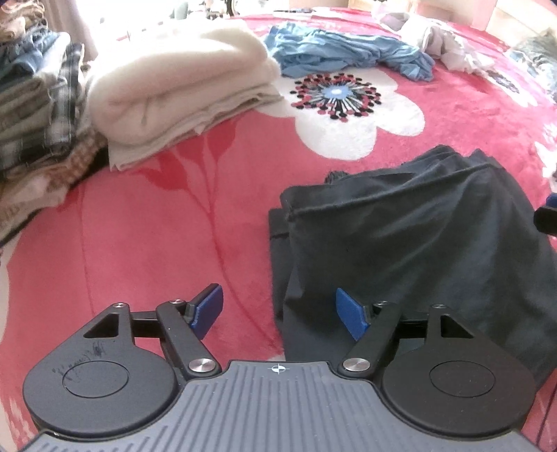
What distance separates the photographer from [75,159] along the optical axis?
0.685ft

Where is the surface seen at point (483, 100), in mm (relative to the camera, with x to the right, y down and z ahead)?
(388, -243, 329)

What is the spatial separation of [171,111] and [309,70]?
21.5 cm

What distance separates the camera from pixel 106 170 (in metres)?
0.24

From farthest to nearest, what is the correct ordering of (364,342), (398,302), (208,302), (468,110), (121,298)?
(468,110), (121,298), (398,302), (208,302), (364,342)

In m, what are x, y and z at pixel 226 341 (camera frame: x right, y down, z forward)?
(-0.034, 0.074, 0.158)

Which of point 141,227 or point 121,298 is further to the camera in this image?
point 141,227

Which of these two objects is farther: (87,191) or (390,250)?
(87,191)

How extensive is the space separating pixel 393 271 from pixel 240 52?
242 millimetres

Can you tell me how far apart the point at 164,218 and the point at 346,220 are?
148 mm

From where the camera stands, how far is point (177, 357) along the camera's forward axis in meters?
0.07

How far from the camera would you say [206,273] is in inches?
7.16

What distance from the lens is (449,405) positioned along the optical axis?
0.04 metres

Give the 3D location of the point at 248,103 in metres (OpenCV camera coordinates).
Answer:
(-0.036, -0.147, 0.278)

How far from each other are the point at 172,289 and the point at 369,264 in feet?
0.45

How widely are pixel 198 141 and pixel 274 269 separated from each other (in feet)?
0.54

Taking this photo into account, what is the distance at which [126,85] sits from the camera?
0.18 metres

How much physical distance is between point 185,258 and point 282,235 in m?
0.08

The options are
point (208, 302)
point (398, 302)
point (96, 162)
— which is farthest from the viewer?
point (96, 162)

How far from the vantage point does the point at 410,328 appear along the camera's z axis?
85mm

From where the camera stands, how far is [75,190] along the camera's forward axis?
226 millimetres

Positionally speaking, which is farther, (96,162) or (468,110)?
(468,110)

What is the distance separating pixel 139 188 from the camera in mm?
224
